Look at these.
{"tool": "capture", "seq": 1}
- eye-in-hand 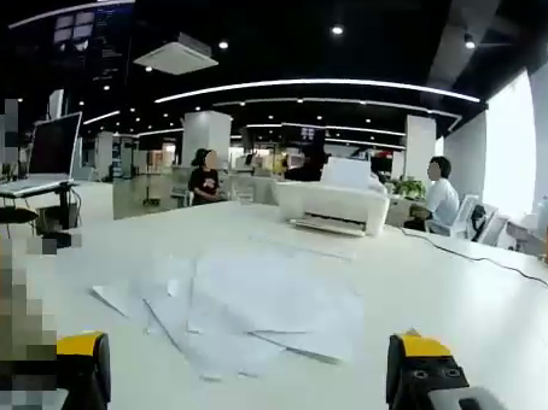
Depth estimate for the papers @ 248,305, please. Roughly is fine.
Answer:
approx. 34 centimeters
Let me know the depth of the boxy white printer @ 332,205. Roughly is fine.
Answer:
approx. 92 centimeters
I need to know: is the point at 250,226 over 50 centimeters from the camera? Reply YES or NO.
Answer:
YES
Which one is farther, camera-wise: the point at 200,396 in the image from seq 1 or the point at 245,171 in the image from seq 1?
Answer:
the point at 245,171 in the image from seq 1
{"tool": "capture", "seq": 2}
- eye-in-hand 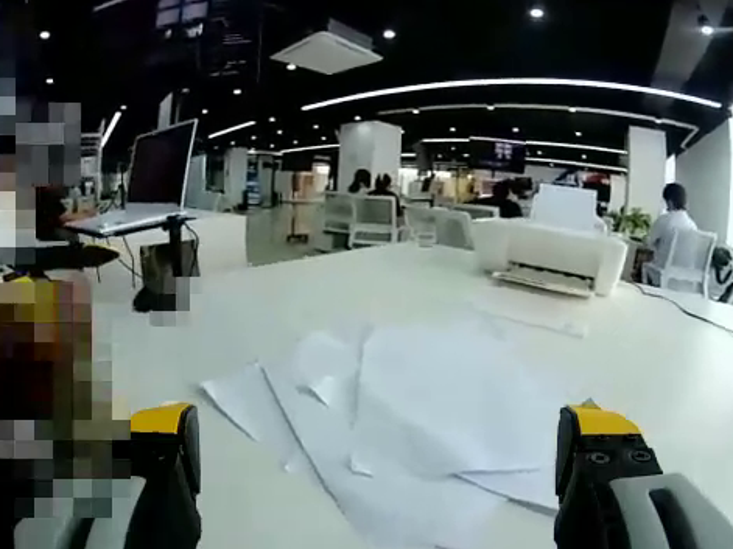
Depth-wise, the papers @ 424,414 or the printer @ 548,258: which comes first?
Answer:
the papers
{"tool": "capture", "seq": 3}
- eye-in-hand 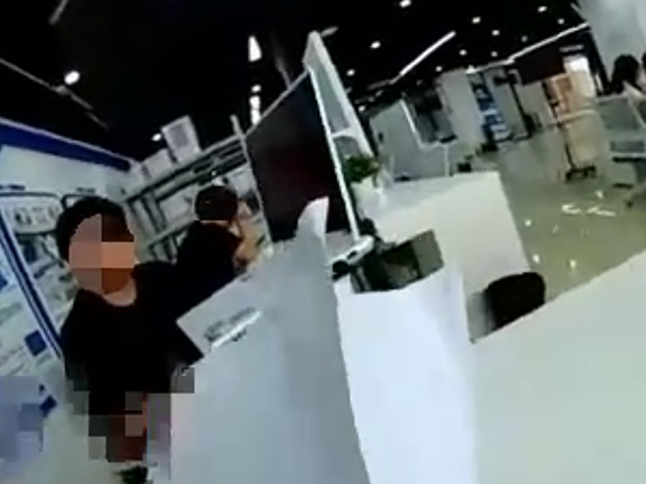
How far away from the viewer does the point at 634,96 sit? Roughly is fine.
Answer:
approx. 248 centimeters
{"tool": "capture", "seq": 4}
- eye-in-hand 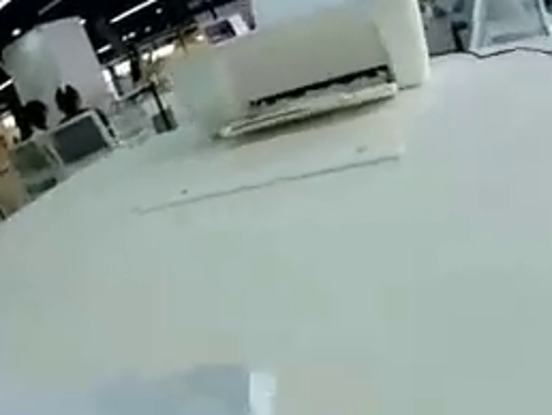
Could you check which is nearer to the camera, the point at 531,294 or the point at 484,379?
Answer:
the point at 484,379
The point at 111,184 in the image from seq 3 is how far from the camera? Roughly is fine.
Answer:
approx. 428 centimeters
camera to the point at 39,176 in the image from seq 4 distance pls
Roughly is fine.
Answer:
approx. 333 centimeters
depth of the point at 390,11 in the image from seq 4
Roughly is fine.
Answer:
approx. 59 centimeters
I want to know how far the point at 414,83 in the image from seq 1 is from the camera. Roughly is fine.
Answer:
approx. 367 centimeters
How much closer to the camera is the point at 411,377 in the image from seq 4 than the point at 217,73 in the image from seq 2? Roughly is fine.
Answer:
53 centimeters
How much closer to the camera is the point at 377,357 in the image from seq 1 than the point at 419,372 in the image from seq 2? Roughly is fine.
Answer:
12 centimeters
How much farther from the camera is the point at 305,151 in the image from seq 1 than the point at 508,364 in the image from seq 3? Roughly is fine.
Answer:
308 centimeters
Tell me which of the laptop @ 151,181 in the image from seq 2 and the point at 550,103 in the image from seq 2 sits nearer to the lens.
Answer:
the laptop @ 151,181 in the image from seq 2
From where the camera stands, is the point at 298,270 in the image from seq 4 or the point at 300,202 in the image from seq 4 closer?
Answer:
the point at 298,270 in the image from seq 4
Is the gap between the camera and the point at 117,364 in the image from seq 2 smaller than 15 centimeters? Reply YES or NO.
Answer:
NO
